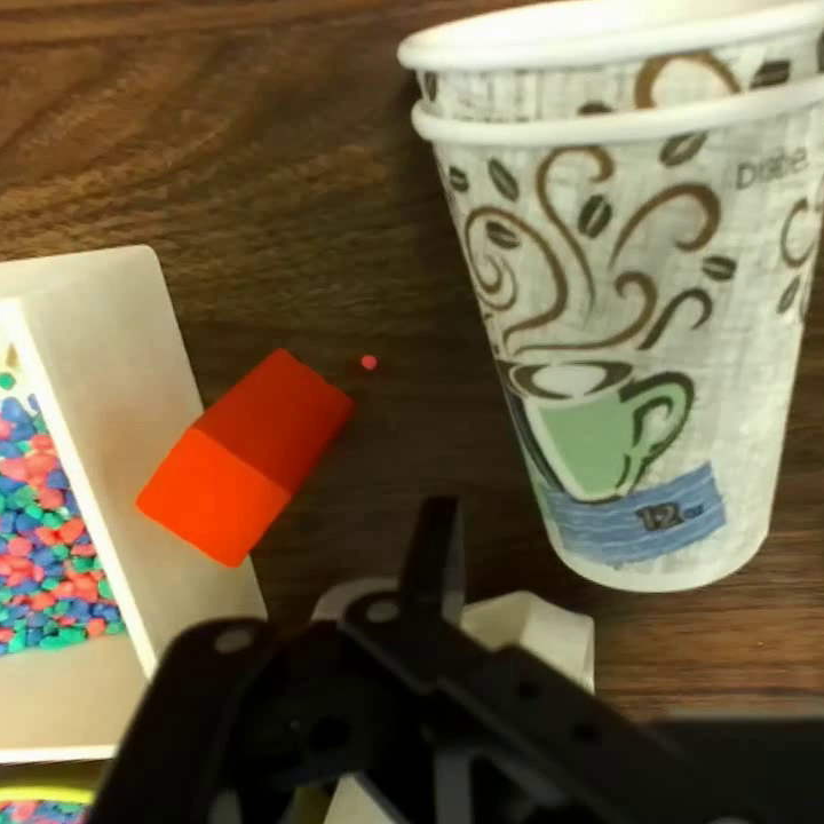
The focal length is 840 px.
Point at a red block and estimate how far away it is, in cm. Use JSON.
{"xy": [248, 458], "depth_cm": 19.8}
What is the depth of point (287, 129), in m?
0.221
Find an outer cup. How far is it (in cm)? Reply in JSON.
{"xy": [644, 309], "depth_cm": 15.7}
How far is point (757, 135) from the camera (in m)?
0.138
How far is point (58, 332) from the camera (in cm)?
19.6
